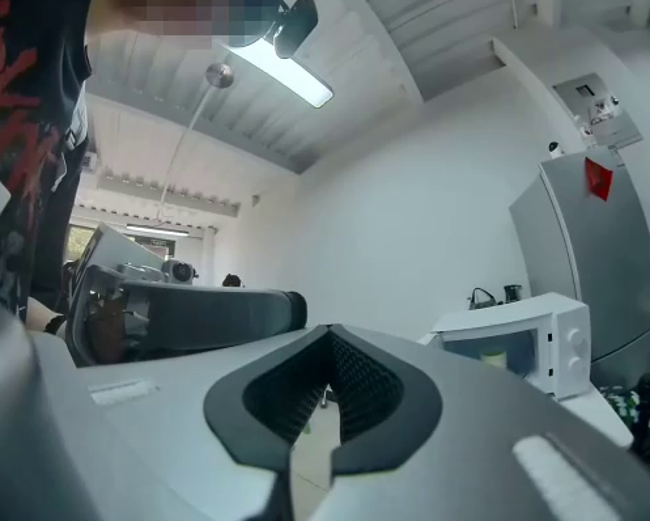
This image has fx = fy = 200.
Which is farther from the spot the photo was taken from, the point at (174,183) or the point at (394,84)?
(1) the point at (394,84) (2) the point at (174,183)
2
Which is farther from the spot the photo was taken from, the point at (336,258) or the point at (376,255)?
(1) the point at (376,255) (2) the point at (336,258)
2
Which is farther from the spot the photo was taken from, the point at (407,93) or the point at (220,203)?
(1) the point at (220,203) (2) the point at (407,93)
1
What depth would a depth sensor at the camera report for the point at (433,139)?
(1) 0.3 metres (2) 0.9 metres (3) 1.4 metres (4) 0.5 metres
3
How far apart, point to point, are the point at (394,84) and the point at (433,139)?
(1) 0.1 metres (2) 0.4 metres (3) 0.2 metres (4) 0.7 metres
4
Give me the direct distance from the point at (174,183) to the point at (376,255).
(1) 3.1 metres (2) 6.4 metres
1
